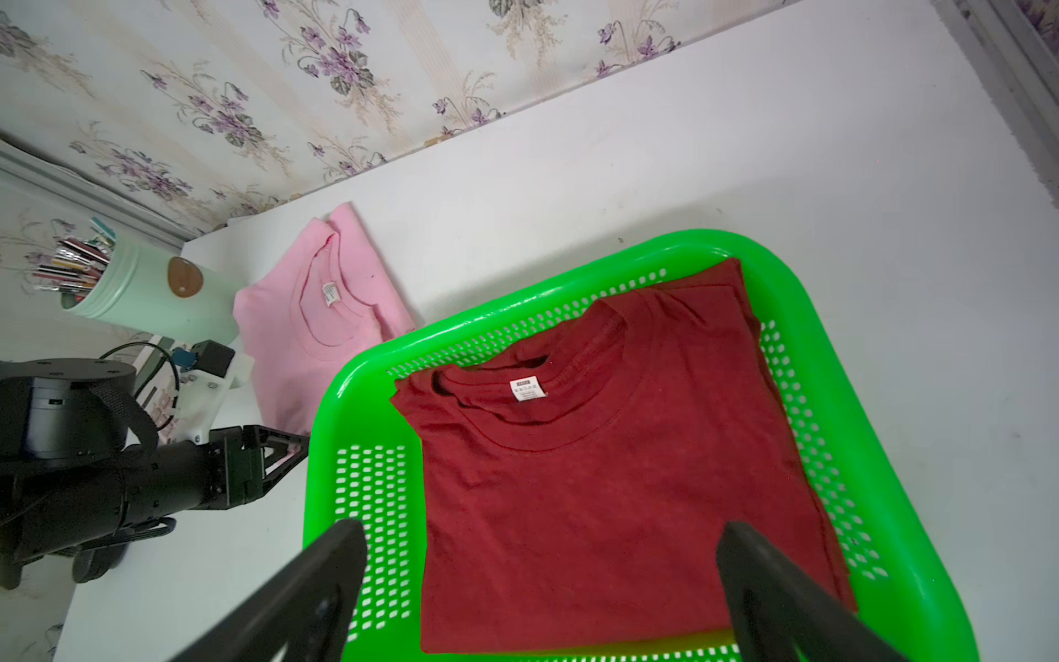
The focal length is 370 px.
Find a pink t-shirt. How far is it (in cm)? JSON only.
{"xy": [303, 336], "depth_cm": 48.4}
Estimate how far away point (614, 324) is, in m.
0.267
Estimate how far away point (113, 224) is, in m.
0.633
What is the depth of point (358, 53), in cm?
44.3
